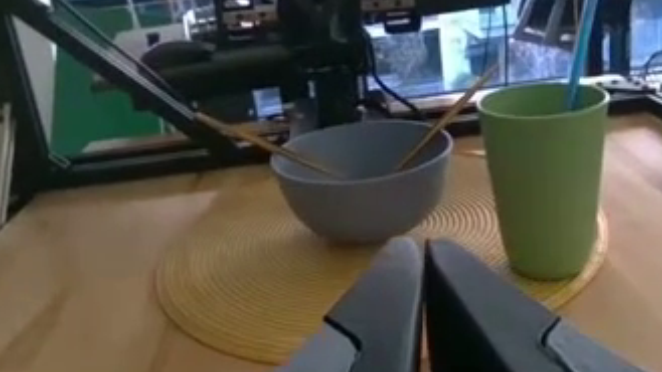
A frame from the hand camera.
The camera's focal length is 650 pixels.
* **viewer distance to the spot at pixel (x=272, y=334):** 43 centimeters
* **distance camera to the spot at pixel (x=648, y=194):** 55 centimeters
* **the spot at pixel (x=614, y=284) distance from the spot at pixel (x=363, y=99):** 40 centimeters
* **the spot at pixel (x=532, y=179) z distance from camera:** 41 centimeters
